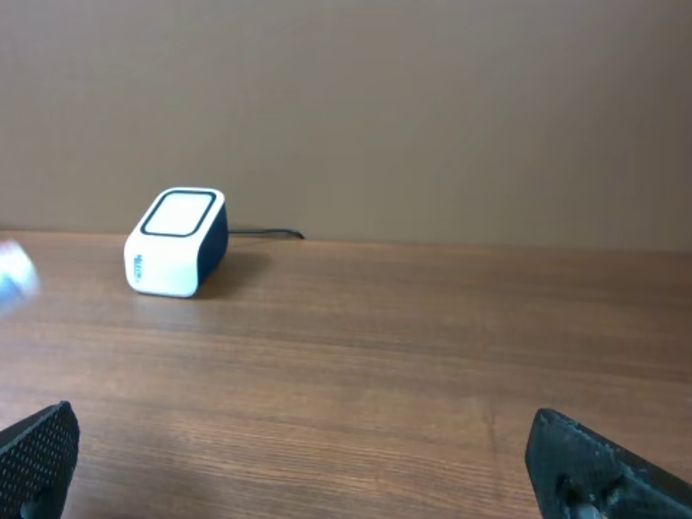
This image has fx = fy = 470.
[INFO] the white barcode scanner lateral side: left
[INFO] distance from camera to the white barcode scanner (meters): 0.501
